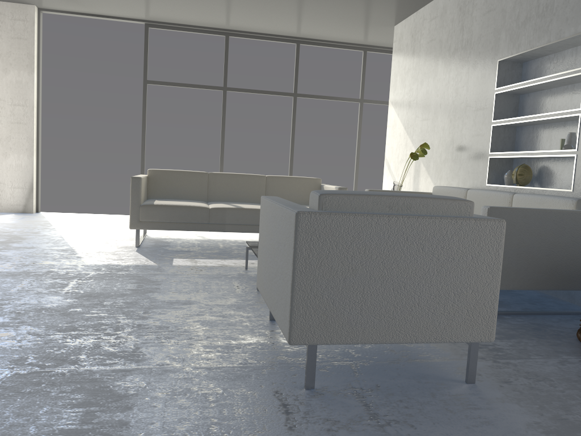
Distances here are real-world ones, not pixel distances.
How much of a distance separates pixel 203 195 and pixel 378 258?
3432 mm

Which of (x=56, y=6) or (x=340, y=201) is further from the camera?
(x=56, y=6)

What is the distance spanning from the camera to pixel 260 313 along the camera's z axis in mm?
2512

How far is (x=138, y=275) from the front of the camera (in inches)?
126

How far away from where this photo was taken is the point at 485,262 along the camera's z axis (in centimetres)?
174

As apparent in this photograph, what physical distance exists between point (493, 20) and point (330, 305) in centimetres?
340

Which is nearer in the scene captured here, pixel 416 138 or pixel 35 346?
pixel 35 346

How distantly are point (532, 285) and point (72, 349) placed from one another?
2.27 meters

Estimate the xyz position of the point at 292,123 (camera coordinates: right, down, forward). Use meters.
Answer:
(0.03, -1.30, 6.93)

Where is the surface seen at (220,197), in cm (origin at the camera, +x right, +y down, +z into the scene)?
(-68, -20, 491)

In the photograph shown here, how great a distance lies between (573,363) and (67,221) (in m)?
5.21

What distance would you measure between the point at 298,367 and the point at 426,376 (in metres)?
0.47

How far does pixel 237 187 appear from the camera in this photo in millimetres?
4925

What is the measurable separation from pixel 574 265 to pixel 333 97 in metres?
4.78

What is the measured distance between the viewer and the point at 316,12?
18.6 feet

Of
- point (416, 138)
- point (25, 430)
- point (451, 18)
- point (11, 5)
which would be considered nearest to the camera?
point (25, 430)

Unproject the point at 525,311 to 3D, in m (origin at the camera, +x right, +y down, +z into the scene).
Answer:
(1.30, 0.52, 2.79)

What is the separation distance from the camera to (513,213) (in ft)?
8.63

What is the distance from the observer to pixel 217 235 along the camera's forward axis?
206 inches

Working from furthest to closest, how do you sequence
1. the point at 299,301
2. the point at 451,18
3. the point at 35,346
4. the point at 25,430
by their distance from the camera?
the point at 451,18
the point at 35,346
the point at 299,301
the point at 25,430

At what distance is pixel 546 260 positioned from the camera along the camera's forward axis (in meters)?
2.70

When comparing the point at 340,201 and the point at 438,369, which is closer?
the point at 340,201

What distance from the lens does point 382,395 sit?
1660 mm
